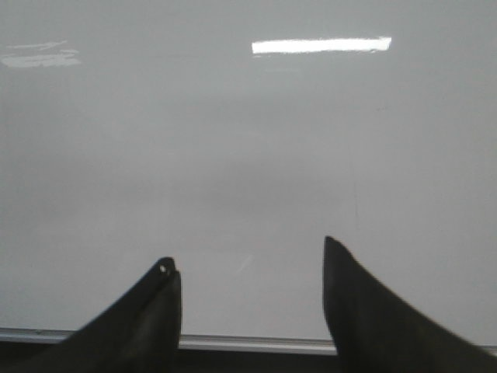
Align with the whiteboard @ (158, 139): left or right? Left.
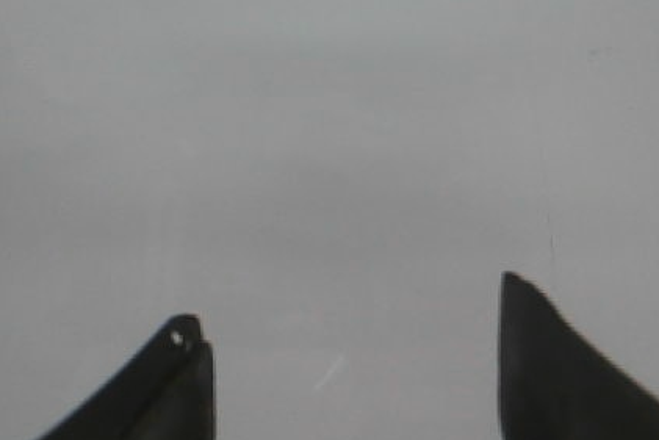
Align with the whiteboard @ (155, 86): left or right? Left.
